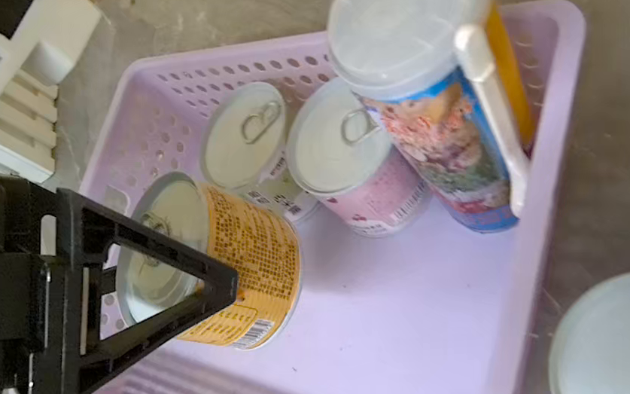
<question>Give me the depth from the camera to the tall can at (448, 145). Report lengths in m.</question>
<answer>0.223</answer>
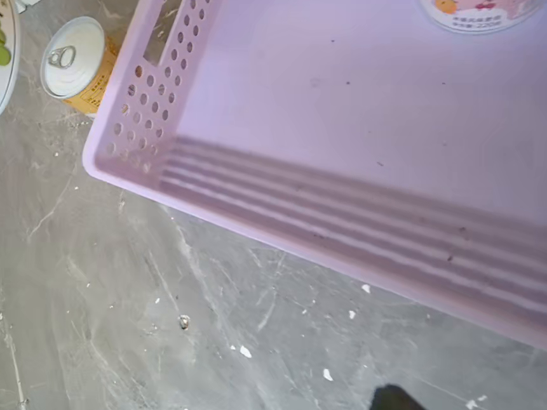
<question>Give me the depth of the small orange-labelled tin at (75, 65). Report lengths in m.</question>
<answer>0.339</answer>
